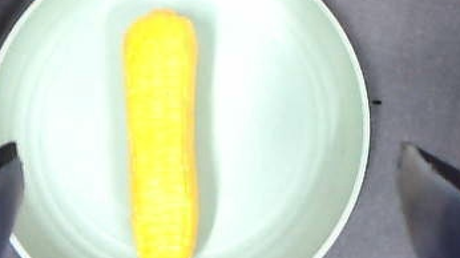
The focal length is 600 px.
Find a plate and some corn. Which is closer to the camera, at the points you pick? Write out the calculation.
Plate: at (307, 111), depth ≈ 32.7 cm
Corn: at (162, 144), depth ≈ 29.1 cm
Depths: 29.1 < 32.7
Closer: corn
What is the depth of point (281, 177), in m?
0.319
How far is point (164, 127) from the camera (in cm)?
29.3
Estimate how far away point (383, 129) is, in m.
0.330
